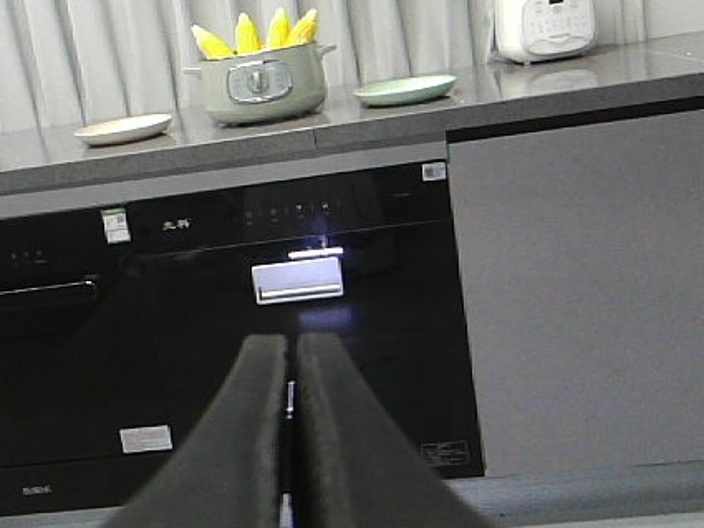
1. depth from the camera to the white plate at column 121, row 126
163.2 centimeters.
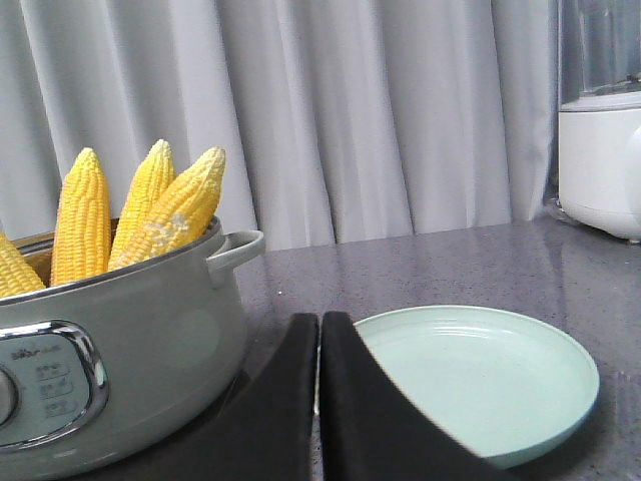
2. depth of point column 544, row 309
48.6 centimeters.
